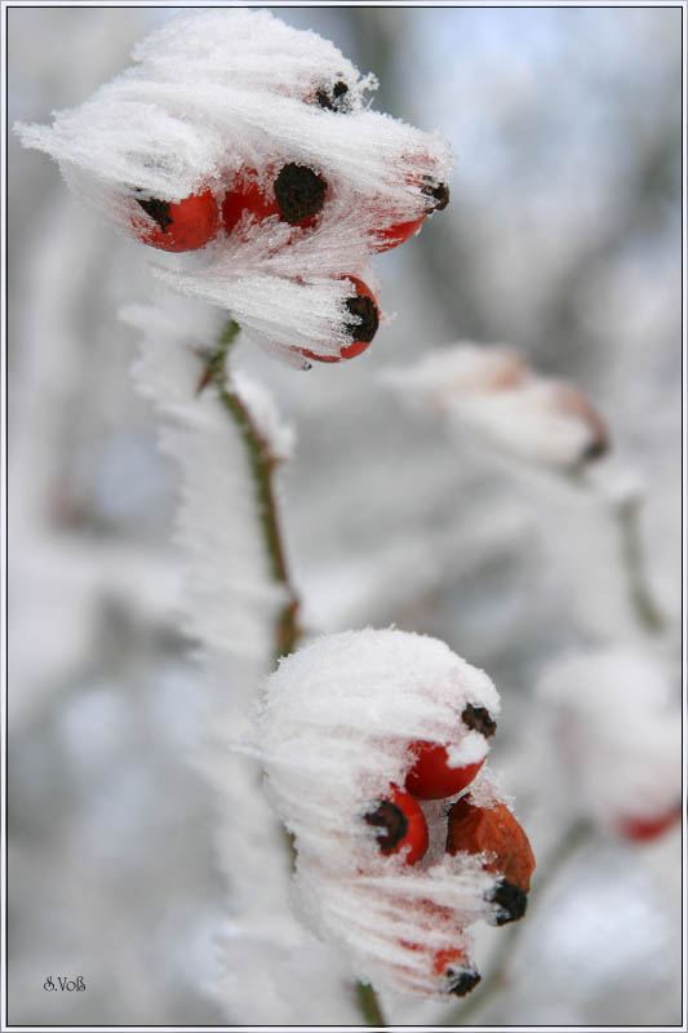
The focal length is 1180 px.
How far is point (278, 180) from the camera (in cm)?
12.6
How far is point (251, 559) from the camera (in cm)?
17.7
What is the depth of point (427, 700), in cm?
12.5
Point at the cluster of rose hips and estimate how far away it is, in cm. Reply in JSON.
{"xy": [289, 208], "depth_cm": 12.6}
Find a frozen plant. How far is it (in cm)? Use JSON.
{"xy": [296, 288], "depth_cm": 12.8}
